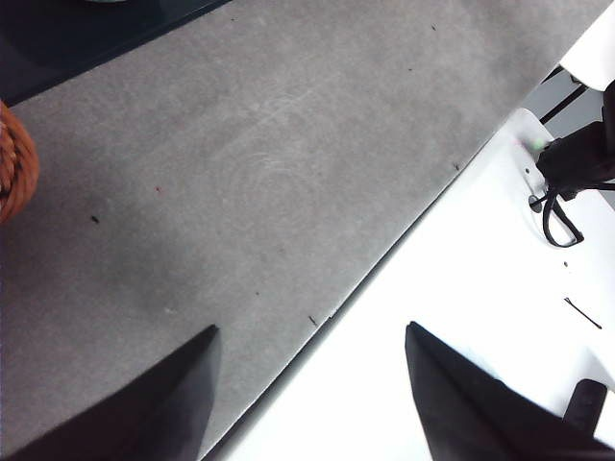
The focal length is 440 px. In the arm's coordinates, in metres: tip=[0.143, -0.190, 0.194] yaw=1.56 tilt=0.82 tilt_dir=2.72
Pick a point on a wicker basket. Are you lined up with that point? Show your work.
Wicker basket: at (17, 151)
Going straight down, the gripper lands at: (205, 375)
Gap right in the picture ≈ -0.108 m
Gap up in the picture ≈ 0.093 m
Picture right, in the arm's axes = (cos(yaw), sin(yaw)) = (cos(1.56), sin(1.56)) = (0.011, 1.000)
Picture up, in the arm's axes = (-sin(yaw), cos(yaw)) = (-1.000, 0.011)
Move = gap right × picture right + gap up × picture up = -0.108 × (0.011, 1.000) + 0.093 × (-1.000, 0.011) = (-0.094, -0.107) m
New position = tip + move = (0.143, -0.190) + (-0.094, -0.107) = (0.049, -0.297) m
Length of the move = √((-0.094)² + (-0.107)²) = 0.142 m
Lined up (within 0.02 m)? 0.142 ≥ 0.02, so no
